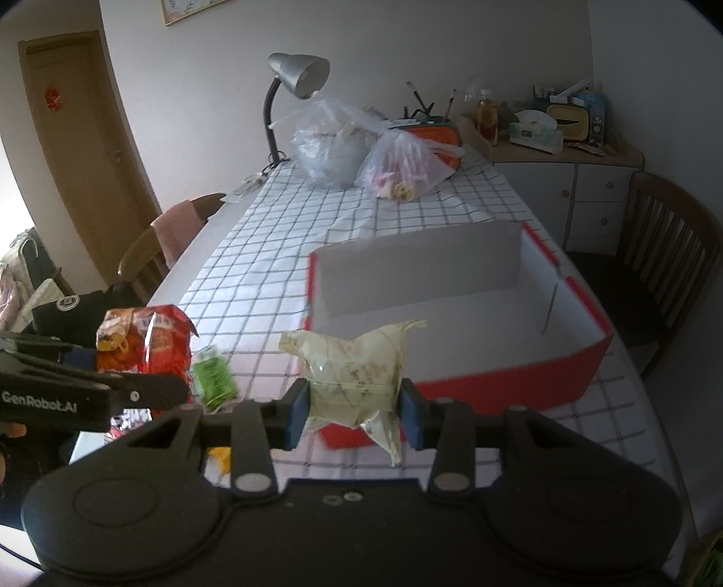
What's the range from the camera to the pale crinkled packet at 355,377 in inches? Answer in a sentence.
Measured from the camera, the pale crinkled packet at 355,377 is 5.2 in away.
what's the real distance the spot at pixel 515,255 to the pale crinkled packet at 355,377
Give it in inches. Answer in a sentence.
The straight-line distance between the spot at pixel 515,255 and the pale crinkled packet at 355,377 is 14.6 in.
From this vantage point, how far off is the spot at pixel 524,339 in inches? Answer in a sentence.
The z-distance from the camera to the spot at pixel 524,339 is 14.9 in.
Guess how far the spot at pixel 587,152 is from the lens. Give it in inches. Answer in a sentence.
Relative to the camera, the spot at pixel 587,152 sits at a depth of 32.3 in.
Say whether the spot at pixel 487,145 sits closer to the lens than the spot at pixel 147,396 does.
No.
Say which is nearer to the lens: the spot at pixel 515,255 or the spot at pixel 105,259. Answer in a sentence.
Of the two, the spot at pixel 515,255 and the spot at pixel 105,259, the one nearest the camera is the spot at pixel 515,255.
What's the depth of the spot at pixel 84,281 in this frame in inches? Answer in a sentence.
As far as I can tell, the spot at pixel 84,281 is 66.5 in from the camera.
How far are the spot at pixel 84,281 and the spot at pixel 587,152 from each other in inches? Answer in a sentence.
The distance from the spot at pixel 84,281 to the spot at pixel 587,152 is 107.0 in.
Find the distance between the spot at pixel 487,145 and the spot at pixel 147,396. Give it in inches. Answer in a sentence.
From the spot at pixel 487,145 to the spot at pixel 147,396 it is 37.1 in.
